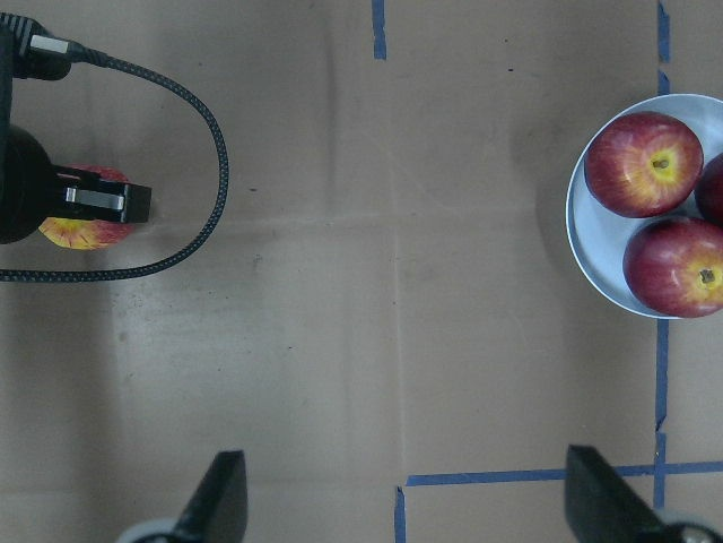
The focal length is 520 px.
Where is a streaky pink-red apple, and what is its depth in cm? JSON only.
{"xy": [644, 163], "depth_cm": 37.2}
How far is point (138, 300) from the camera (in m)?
0.460
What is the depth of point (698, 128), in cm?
43.2
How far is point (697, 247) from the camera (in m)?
0.381
